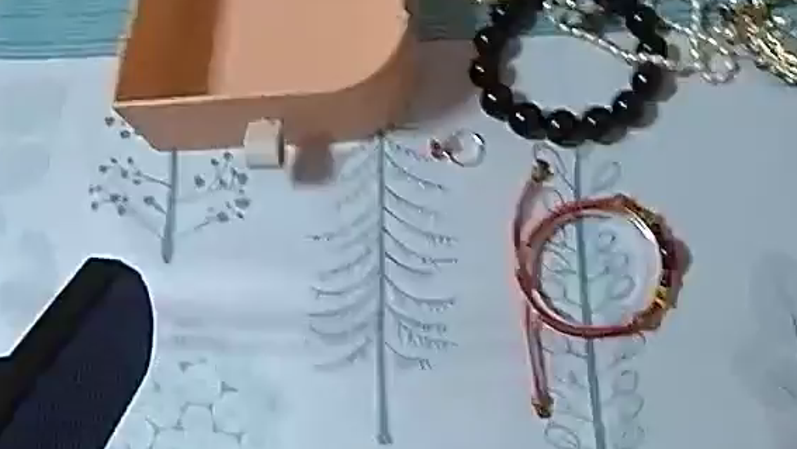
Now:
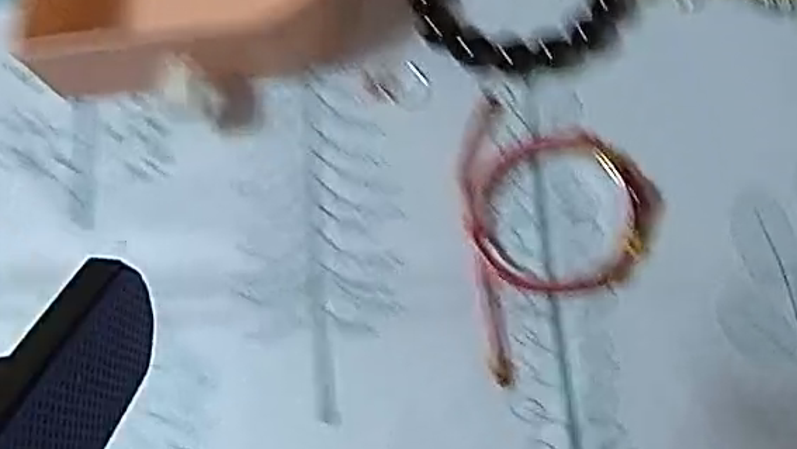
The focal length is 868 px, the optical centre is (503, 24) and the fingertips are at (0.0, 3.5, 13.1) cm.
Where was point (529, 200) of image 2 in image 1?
[572, 254]
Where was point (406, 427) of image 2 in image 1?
out of view
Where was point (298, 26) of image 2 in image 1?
[370, 93]
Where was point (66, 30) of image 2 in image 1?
[160, 88]
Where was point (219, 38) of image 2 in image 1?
[300, 102]
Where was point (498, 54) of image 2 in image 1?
[548, 122]
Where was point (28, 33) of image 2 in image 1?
[123, 89]
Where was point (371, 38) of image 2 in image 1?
[436, 106]
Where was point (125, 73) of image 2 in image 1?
[214, 130]
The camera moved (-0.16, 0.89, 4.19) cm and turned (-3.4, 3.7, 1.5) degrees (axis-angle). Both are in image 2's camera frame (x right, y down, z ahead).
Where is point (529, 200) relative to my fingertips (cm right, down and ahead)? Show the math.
In image 1: (572, 254)
Lens distortion: small
Without the rotation = (572, 254) rotated by (3.4, -3.7, -1.5) degrees = (520, 198)
Disparity in x = 520 − 529 = -9 px, too small to triangulate
Estimated depth ≈ 31.4 cm
Right of the camera = (x − centre x) × depth ÷ focal length = (529 − 503) × 31.4 ÷ 868 = 0.9 cm
Down from the camera = (y − centre y) × depth ÷ focal length = (200 − 24) × 31.4 ÷ 868 = 6.4 cm
Offset = (right, down, depth) − fingertips = (0.9, 6.4, 31.4) − (0.0, 3.5, 13.1) = (0.9, 2.9, 18.3) cm
Between the fingers? no
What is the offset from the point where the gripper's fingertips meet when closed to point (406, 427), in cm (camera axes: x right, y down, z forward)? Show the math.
In image 1: out of view, so can't triangulate
Estimated depth ≈ 27.7 cm
Right of the camera ≈ -3.4 cm
Down from the camera ≈ 13.9 cm
Offset = (right, down, depth) − fingertips = (-3.4, 13.9, 27.7) − (0.0, 3.5, 13.1) = (-3.4, 10.4, 14.6) cm
Between the fingers? no
